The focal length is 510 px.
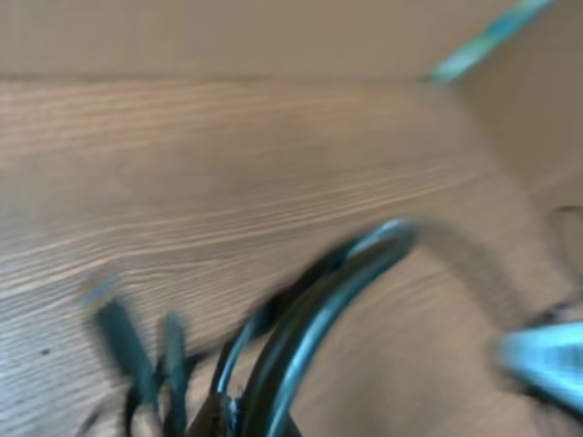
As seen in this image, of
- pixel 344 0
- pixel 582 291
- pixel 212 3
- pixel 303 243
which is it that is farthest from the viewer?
pixel 582 291

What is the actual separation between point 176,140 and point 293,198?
120 millimetres

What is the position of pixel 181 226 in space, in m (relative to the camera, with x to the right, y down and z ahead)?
(-0.084, 0.006, 0.378)

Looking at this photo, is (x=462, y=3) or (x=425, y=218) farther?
(x=462, y=3)

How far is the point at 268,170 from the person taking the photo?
469 mm

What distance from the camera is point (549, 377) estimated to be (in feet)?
0.657

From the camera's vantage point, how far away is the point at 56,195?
328 millimetres

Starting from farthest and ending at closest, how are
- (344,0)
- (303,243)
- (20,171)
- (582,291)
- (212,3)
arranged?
(582,291)
(344,0)
(303,243)
(212,3)
(20,171)

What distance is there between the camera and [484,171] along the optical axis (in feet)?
2.445

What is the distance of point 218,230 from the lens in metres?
0.397

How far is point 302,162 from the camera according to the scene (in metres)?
0.505

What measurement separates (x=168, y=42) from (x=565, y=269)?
2.056 feet

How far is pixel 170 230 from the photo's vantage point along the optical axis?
369 mm

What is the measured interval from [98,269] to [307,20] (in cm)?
31.1

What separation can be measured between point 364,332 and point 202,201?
0.178 meters

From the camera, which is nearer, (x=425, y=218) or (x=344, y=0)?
(x=344, y=0)

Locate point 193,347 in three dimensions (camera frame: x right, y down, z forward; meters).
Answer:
(-0.066, 0.087, 0.334)

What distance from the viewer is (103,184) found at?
13.97 inches

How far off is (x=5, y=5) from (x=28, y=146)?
88mm

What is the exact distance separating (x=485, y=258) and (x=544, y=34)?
0.341 meters

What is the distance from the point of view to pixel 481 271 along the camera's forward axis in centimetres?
60.5

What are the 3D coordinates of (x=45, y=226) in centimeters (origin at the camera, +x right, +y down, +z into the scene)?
(-15.8, 0.5, 31.3)

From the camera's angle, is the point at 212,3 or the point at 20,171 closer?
the point at 20,171
